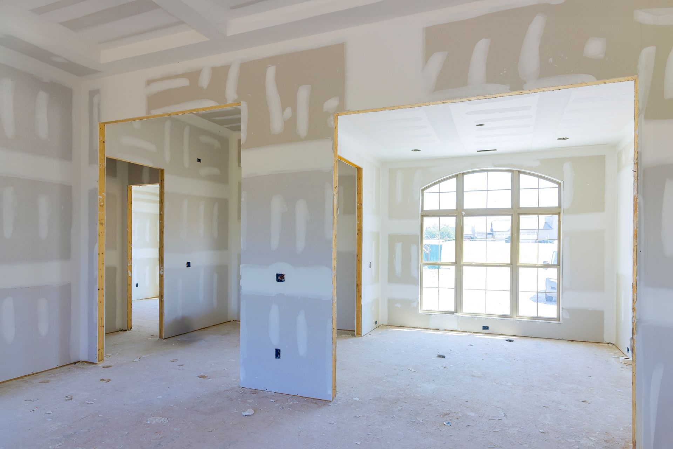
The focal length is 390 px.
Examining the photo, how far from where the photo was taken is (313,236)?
346 centimetres

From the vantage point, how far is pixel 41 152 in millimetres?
4094

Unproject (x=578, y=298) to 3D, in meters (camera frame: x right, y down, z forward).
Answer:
(3.62, 1.10, 5.75)

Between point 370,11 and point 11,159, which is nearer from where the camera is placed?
point 370,11

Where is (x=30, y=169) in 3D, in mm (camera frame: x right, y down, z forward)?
(-3174, -572, 3992)

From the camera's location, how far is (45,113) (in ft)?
13.6

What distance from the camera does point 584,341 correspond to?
568 centimetres

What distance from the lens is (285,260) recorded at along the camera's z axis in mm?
3547

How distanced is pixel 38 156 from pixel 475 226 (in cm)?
602

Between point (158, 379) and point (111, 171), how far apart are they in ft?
11.7

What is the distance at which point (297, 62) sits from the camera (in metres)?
3.51

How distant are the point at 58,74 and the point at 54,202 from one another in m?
1.41

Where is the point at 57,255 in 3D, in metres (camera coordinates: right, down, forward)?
(-3.06, 0.34, 4.23)

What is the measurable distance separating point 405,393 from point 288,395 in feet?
3.60

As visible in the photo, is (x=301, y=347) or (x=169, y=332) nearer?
(x=301, y=347)

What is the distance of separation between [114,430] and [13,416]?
95 cm

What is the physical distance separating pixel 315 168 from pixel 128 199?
4.13 meters

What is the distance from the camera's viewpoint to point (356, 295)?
603 centimetres

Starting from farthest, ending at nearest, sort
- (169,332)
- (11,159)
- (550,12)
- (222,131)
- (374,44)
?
(222,131)
(169,332)
(11,159)
(374,44)
(550,12)

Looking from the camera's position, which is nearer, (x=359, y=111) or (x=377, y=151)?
(x=359, y=111)

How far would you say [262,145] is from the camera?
366cm

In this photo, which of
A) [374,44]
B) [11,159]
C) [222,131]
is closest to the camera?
[374,44]

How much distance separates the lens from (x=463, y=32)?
2.94m
